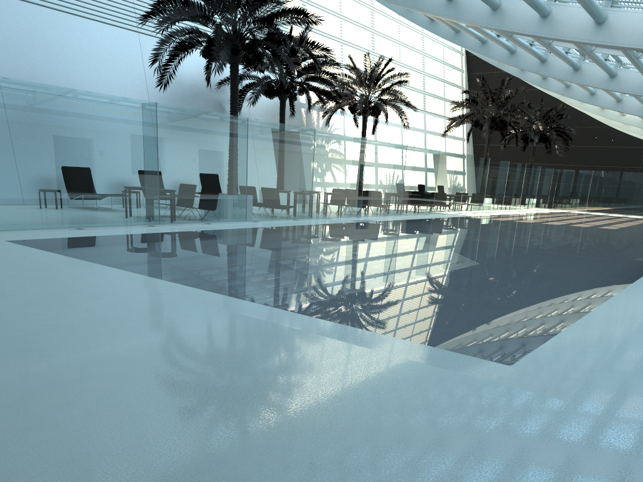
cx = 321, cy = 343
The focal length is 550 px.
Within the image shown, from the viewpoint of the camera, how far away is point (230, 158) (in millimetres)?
14069

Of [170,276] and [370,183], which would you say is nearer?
[170,276]

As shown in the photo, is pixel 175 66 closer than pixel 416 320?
No

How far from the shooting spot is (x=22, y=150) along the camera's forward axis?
398 inches

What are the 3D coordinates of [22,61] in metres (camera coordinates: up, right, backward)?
(8.20, -8.69, -15.93)

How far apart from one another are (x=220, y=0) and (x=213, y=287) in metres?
9.50

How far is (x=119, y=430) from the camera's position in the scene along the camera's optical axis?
9.25 ft

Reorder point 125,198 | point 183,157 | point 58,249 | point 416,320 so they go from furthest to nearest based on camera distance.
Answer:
point 183,157 > point 125,198 > point 58,249 > point 416,320

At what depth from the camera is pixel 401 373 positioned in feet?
12.8

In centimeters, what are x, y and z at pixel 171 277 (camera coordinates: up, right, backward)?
(85, -194, -705)

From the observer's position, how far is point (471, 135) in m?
41.3

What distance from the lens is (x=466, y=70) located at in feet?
133

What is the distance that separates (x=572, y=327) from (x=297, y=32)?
2483cm

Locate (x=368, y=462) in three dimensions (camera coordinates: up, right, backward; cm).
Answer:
(-58, 23, -265)

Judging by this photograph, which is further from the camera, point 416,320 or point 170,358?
point 416,320

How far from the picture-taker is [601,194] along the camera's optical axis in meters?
35.8

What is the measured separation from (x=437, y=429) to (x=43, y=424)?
6.89 ft

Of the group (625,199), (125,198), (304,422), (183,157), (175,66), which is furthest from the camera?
(625,199)

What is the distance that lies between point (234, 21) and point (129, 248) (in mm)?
7077

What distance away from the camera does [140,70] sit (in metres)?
19.0

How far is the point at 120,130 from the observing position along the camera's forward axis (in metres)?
11.5

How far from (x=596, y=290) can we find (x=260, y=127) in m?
10.1

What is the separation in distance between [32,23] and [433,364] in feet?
58.9
